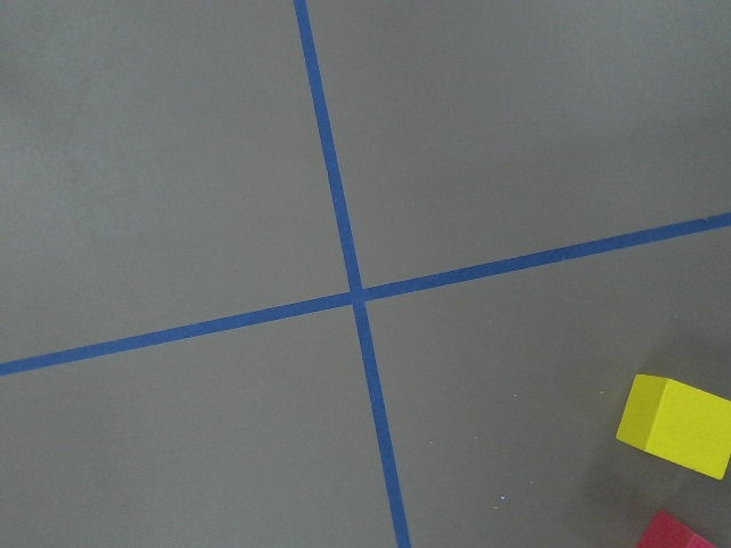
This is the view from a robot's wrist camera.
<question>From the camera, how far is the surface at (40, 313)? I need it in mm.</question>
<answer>423 millimetres</answer>
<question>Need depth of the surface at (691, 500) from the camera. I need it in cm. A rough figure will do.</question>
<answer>38 centimetres</answer>
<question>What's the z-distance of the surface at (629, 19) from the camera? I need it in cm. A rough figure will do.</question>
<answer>41 centimetres</answer>
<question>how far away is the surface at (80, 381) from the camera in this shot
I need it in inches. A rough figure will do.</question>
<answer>16 inches</answer>
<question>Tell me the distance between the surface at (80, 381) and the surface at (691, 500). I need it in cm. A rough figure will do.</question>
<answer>47 centimetres</answer>
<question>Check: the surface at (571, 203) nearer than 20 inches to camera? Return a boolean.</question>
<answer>True</answer>
